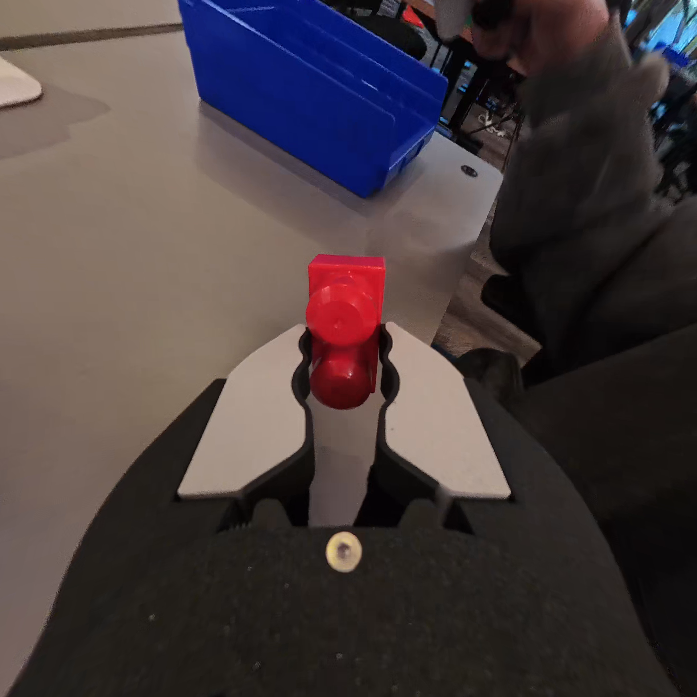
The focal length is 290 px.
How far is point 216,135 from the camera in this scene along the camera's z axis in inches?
14.49

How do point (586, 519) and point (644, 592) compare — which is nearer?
point (586, 519)

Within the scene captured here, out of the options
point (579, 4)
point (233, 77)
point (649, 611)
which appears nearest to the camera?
point (649, 611)

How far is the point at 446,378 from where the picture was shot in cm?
9.3

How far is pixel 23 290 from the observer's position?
212mm

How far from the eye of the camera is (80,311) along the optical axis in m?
0.216

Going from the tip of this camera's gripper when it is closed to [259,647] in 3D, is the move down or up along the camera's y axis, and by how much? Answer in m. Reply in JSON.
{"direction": "down", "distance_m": 0.050}

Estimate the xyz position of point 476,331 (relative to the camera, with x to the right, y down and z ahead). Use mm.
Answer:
(596, -81, 1367)

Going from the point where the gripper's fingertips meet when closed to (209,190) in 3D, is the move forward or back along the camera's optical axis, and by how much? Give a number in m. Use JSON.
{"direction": "forward", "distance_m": 0.173}

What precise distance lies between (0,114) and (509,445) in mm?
502

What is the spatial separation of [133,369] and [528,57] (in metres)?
0.429

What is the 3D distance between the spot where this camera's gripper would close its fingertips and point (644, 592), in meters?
0.225

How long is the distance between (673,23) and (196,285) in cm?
685.6

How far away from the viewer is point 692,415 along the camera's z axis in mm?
188

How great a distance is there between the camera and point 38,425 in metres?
0.177

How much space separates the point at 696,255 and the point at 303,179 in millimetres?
404

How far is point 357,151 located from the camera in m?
0.344

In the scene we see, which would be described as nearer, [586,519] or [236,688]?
[236,688]

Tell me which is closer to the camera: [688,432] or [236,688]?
[236,688]

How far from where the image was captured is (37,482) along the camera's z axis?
0.165 m

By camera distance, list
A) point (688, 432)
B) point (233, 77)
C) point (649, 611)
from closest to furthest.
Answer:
point (649, 611) → point (688, 432) → point (233, 77)

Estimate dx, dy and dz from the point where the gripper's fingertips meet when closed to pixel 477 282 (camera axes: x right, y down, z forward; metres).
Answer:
(0.688, -0.341, 1.413)

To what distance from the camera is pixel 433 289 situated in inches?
13.51

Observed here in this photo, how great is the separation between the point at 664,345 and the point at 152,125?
55.3cm

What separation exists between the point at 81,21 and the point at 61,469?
60.4cm

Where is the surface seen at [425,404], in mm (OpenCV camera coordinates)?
(22, 16, 84)

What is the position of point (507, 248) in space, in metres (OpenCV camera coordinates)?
(0.191, -0.120, 0.352)
